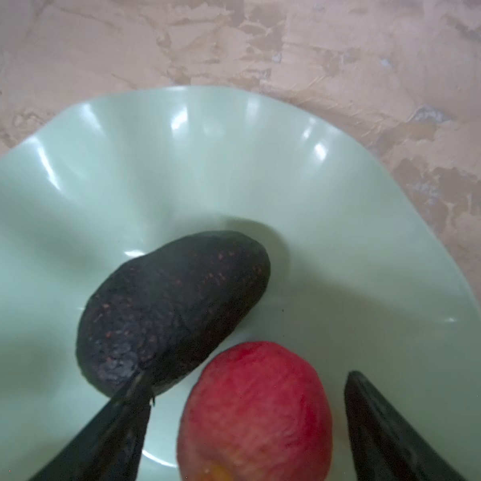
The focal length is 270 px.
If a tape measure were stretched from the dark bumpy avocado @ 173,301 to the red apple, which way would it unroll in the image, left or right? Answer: right
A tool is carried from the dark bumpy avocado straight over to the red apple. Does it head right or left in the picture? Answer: right
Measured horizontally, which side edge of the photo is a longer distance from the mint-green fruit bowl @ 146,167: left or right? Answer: right
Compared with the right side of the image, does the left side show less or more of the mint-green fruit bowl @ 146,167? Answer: more
